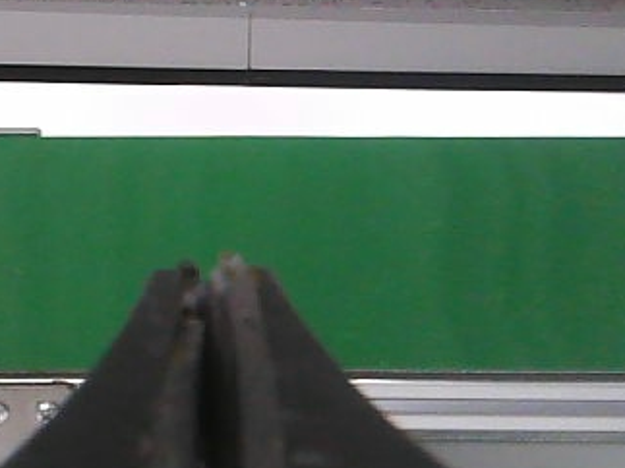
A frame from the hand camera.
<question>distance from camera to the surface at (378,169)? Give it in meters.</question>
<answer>0.405 m</answer>
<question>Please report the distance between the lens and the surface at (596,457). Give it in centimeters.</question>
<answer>37.6 cm</answer>
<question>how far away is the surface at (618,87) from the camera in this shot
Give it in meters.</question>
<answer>0.640 m</answer>
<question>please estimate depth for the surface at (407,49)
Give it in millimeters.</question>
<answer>618 mm</answer>
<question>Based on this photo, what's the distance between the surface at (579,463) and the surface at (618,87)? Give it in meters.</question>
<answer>0.337 m</answer>
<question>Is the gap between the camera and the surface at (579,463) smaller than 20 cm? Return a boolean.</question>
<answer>False</answer>
